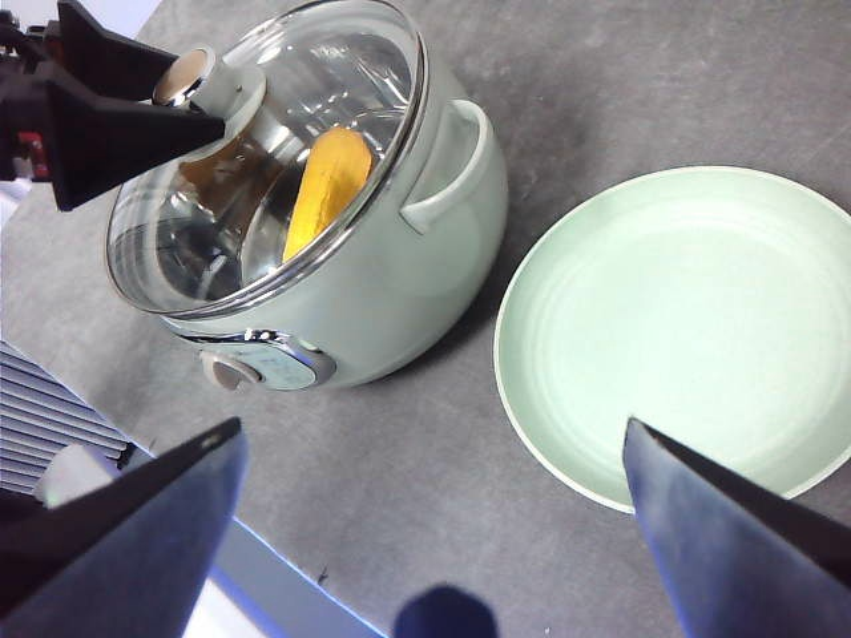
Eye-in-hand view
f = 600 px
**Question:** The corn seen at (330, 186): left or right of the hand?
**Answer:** Left

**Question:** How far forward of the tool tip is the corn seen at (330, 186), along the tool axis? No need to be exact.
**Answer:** About 30 centimeters

